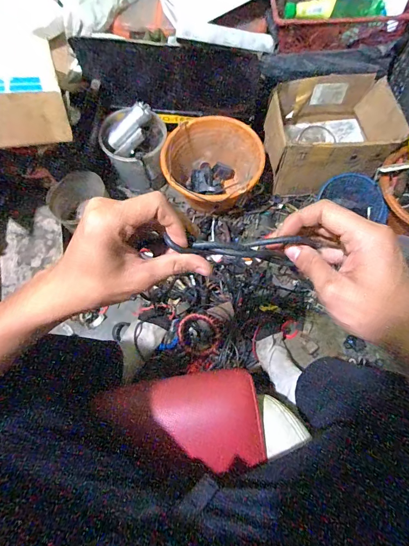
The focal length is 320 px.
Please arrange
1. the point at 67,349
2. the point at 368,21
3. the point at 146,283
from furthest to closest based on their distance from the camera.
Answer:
the point at 368,21 > the point at 67,349 > the point at 146,283

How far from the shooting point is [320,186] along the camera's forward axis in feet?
2.818

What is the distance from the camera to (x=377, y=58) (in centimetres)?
81.4

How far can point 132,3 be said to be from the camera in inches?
32.13

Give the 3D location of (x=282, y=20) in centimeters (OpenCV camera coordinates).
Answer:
(18.5, -59.6, 75.5)

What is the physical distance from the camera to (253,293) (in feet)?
2.614

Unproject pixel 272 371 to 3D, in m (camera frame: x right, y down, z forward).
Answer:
(0.152, 0.221, 0.714)

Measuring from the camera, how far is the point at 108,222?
0.702 ft

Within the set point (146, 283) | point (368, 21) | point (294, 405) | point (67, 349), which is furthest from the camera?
point (368, 21)

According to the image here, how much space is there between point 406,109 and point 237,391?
2.786 ft

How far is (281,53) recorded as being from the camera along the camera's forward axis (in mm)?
826

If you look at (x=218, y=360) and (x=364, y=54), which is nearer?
(x=218, y=360)

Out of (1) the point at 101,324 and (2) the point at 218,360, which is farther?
(1) the point at 101,324

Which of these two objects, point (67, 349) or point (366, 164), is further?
point (366, 164)

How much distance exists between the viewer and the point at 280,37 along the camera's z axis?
2.637 feet

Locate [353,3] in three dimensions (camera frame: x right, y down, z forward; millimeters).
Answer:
(347, -628, 744)

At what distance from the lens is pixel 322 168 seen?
0.832m

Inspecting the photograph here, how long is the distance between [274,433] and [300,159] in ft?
2.041

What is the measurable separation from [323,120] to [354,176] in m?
0.201

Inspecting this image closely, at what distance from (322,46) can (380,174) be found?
0.364m

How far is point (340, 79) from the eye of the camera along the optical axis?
2.813 ft

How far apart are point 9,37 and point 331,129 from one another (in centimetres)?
82.5

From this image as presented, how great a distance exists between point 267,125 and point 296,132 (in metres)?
0.122
